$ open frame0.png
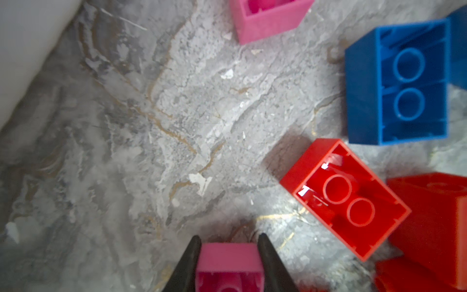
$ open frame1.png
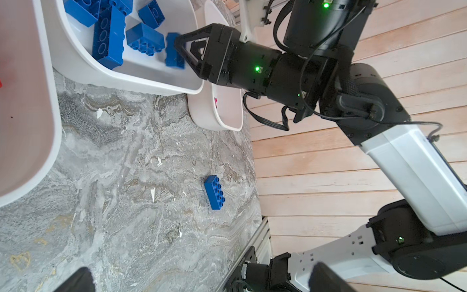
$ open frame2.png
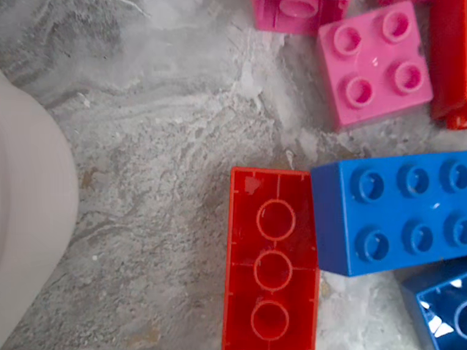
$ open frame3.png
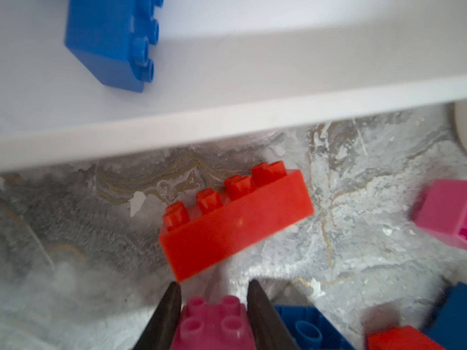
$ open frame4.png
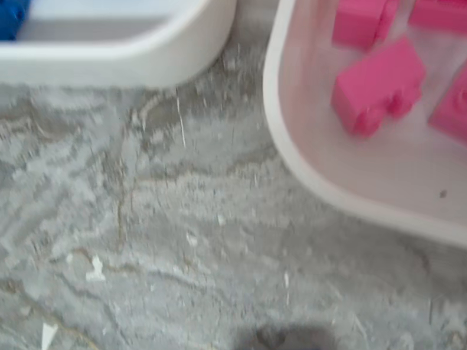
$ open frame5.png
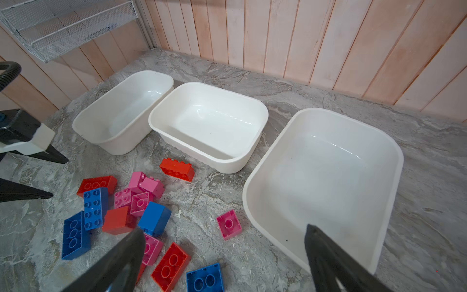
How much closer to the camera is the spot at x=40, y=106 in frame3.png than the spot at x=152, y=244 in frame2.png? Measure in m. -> 0.084
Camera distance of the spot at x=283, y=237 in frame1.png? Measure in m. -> 0.889
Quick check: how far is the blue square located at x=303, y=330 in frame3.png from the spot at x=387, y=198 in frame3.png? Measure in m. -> 0.094
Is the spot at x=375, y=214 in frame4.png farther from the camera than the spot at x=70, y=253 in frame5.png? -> no
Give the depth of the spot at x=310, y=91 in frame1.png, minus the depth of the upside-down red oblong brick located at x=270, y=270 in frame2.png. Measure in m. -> 0.139
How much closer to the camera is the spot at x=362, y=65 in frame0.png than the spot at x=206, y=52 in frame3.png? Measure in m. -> 0.022
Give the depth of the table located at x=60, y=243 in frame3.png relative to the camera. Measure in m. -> 0.088
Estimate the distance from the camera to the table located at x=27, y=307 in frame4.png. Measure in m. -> 0.224
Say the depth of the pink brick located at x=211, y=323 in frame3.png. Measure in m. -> 0.079
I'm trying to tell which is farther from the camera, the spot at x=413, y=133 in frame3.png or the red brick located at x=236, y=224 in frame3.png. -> spot at x=413, y=133 in frame3.png
